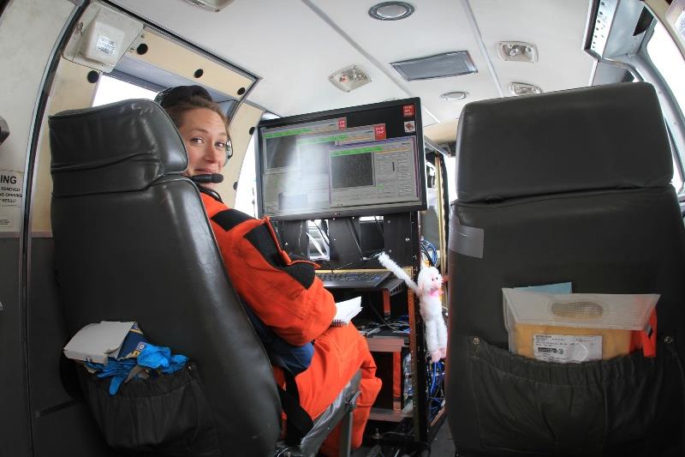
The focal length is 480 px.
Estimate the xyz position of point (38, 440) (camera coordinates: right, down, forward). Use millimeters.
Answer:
(-1122, 782, 1787)

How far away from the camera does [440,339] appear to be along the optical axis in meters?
2.56

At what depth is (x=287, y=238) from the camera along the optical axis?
3078mm

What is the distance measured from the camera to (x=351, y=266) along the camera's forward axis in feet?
9.62

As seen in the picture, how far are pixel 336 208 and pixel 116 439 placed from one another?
1.70 metres

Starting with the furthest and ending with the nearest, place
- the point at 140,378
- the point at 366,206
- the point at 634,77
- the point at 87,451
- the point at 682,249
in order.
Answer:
the point at 634,77, the point at 366,206, the point at 87,451, the point at 140,378, the point at 682,249

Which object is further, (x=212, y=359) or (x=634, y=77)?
(x=634, y=77)

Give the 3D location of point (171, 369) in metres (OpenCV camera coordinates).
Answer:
(-0.47, 0.39, 1.34)

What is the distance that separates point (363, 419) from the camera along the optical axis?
222cm

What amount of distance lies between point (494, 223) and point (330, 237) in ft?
5.83

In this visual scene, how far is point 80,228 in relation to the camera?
1418mm

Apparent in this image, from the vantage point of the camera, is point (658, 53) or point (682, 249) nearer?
point (682, 249)

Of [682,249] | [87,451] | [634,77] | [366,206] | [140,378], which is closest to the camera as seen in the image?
[682,249]

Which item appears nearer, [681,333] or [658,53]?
[681,333]

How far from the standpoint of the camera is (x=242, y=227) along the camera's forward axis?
1.44m

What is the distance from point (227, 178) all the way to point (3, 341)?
7.00ft

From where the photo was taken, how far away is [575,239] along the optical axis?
1228mm

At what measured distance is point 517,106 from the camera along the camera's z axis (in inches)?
49.8

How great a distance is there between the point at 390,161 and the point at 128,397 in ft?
5.91

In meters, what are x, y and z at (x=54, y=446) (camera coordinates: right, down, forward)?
(-1.07, 0.81, 1.80)

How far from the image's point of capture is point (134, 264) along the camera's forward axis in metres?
1.35

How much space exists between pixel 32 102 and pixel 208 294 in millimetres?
1361

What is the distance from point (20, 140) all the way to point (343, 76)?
277 cm
